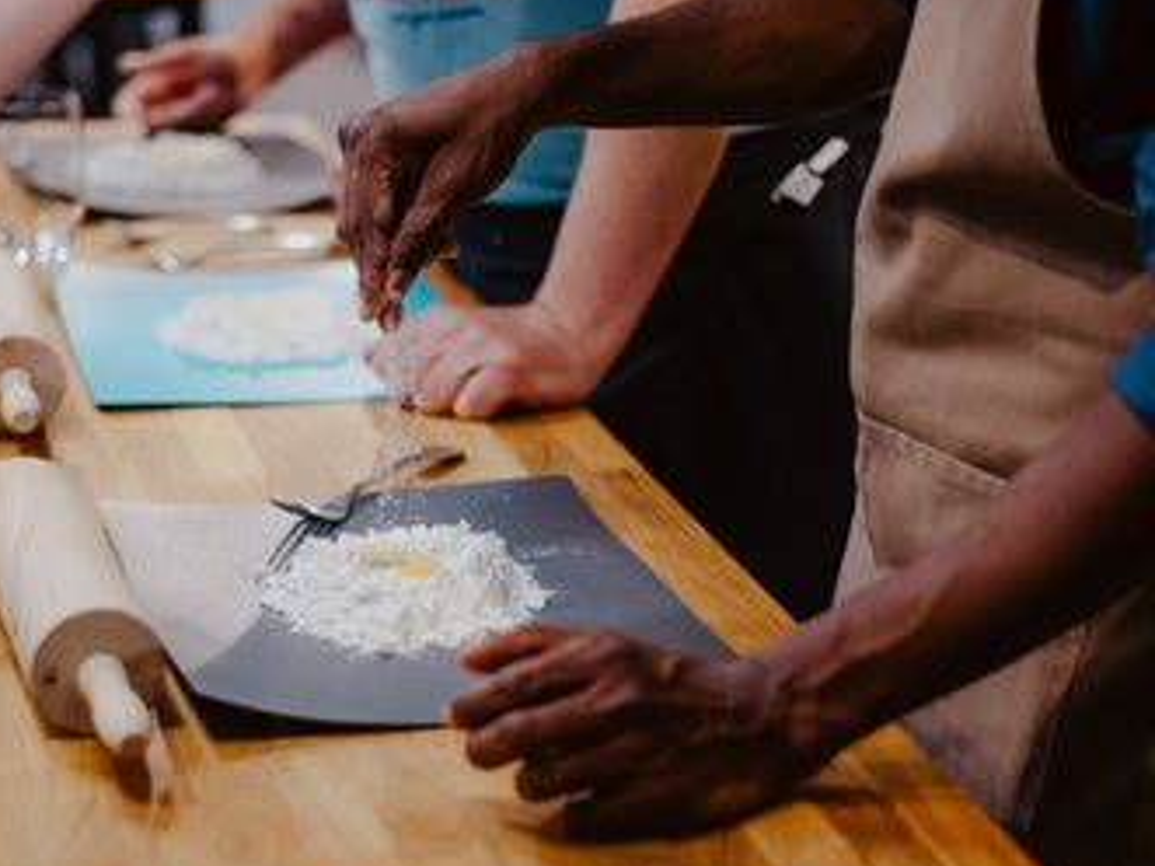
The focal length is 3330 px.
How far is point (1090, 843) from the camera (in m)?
1.951
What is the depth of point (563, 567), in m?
1.998
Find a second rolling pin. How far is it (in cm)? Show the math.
Position in the image: (68, 602)
Endpoints: (5, 459), (134, 756)
Size in the image = √((134 − 5)² + (756 − 459)²) = 324 px
Real size ≈ 17.4 cm
Distance = focal length × real size ÷ size in the image = 3330 × 17.4 ÷ 324 = 178.8 cm
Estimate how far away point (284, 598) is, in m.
1.930
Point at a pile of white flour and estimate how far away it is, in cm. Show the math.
Position in the image: (403, 588)
Endpoints: (259, 591), (542, 588)
Size in the image = √((542 − 259)² + (591 − 588)²) = 283 px
Real size ≈ 16.5 cm
Distance = focal length × real size ÷ size in the image = 3330 × 16.5 ÷ 283 = 194.2 cm
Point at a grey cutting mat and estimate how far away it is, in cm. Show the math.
Position in the image: (371, 682)
Endpoints: (148, 612), (664, 584)
Size in the image = √((664 − 148)² + (612 − 584)²) = 517 px
Real size ≈ 30.1 cm
Distance = focal length × real size ÷ size in the image = 3330 × 30.1 ÷ 517 = 193.9 cm
